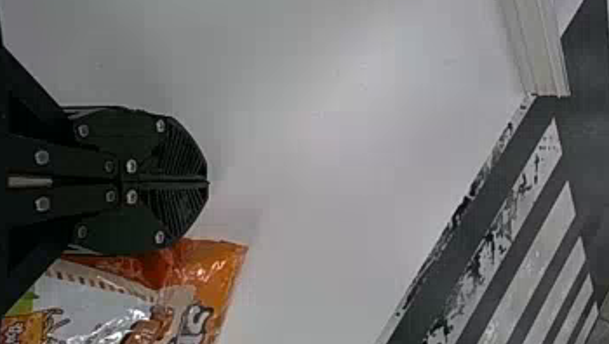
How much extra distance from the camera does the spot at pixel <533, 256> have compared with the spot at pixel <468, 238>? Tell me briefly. Around 2.2 ft deeper.
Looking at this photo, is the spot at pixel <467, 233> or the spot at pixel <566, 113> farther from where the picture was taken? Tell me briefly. The spot at pixel <566, 113>.
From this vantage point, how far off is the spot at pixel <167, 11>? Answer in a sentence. It's roughly 0.7 ft from the lens.
